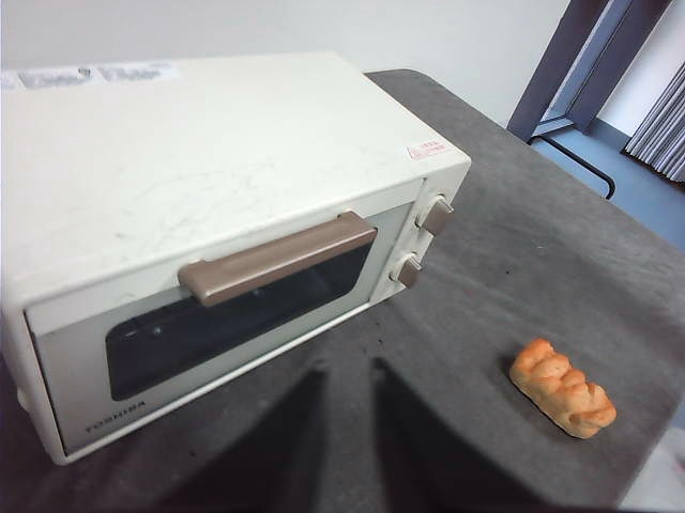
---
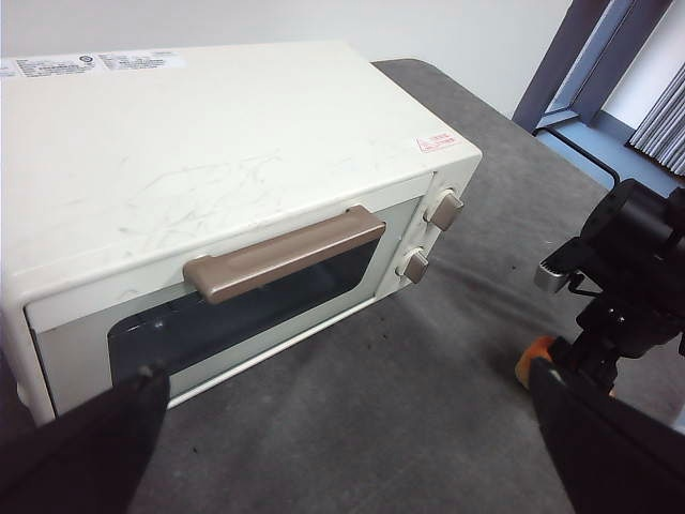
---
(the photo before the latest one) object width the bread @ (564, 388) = 6cm.
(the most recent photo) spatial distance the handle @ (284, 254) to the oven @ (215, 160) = 8cm.
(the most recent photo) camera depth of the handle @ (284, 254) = 29cm.
